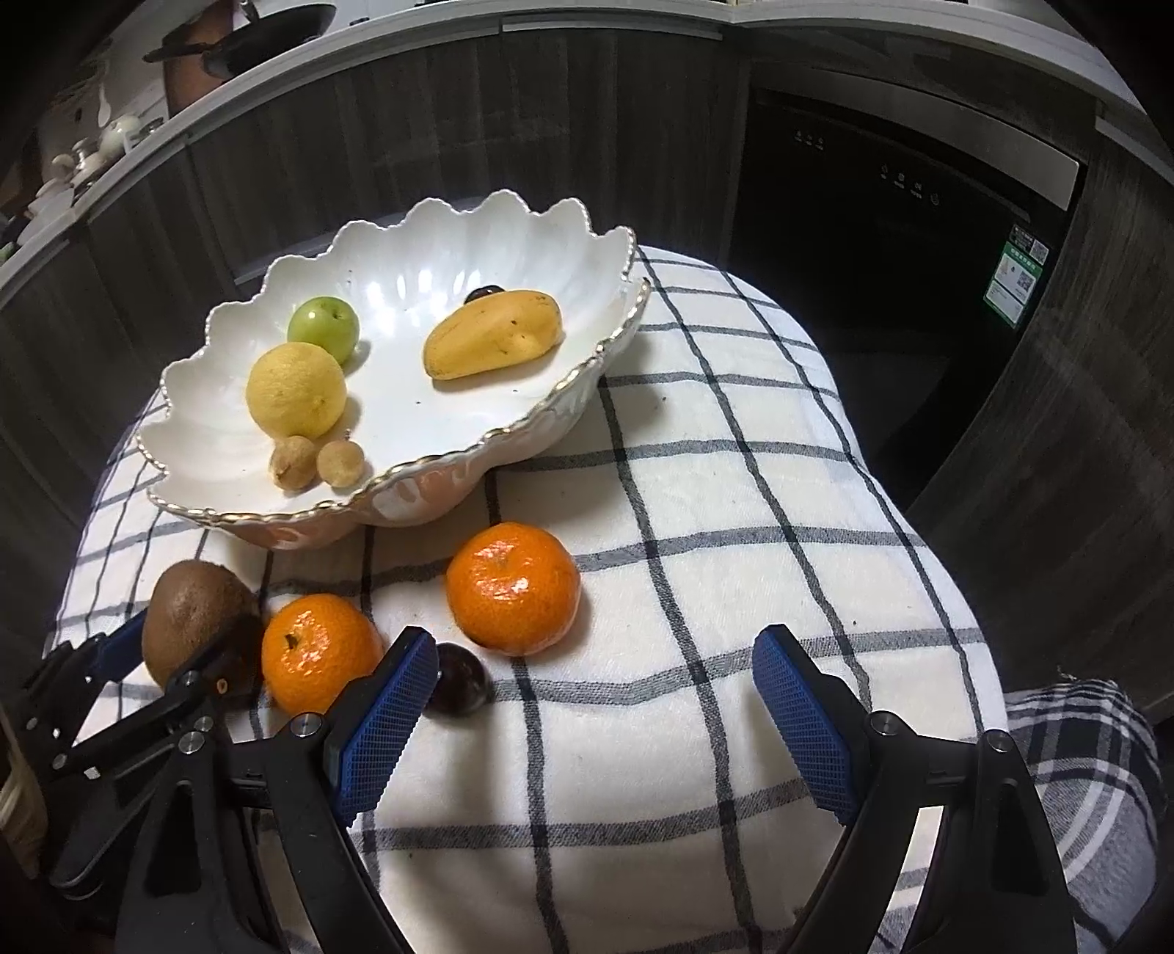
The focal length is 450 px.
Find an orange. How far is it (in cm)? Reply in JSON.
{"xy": [511, 584], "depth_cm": 13.7}
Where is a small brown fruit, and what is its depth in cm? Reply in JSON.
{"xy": [340, 461], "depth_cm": 18.1}
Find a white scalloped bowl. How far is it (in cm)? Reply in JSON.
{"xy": [430, 439], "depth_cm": 20.9}
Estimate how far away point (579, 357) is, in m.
0.218
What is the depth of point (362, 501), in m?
0.121
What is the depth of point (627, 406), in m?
0.230
